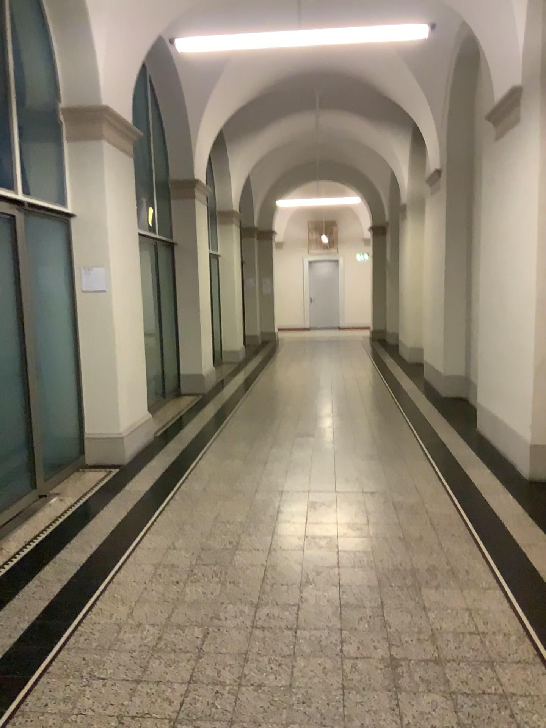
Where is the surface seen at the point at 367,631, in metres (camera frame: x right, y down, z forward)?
(0.42, 1.21, 2.67)

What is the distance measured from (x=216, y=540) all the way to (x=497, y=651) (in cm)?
172

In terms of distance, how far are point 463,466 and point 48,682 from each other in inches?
137

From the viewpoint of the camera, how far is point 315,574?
320 cm

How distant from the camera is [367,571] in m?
3.21

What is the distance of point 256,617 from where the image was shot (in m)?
2.81

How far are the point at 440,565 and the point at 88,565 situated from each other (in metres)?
1.93

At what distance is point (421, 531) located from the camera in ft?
12.1

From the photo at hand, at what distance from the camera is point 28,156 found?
14.8 ft

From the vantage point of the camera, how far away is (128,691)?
2338 mm

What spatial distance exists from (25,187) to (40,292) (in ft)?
2.69

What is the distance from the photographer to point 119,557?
3463mm

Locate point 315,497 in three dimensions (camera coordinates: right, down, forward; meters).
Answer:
(0.31, 1.02, 4.35)

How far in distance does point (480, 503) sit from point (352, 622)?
5.62ft

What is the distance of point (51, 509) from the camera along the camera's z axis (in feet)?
13.8

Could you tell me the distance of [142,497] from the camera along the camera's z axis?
445 cm

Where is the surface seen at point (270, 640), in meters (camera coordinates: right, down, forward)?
(-0.01, 1.23, 2.63)
